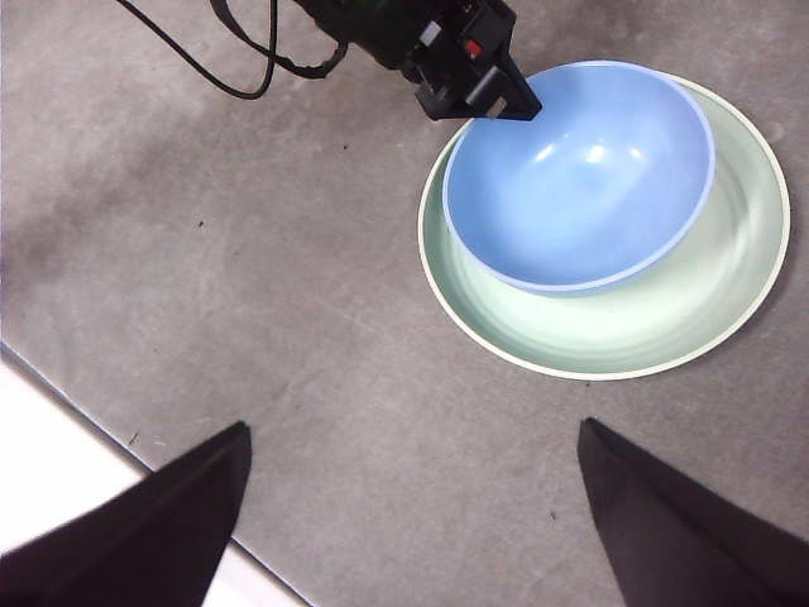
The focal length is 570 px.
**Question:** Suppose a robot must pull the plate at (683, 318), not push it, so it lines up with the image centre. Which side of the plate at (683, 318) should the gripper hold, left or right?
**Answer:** left

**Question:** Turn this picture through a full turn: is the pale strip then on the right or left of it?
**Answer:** left

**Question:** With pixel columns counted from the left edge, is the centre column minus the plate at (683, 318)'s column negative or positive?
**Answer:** negative

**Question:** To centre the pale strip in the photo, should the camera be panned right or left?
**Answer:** left

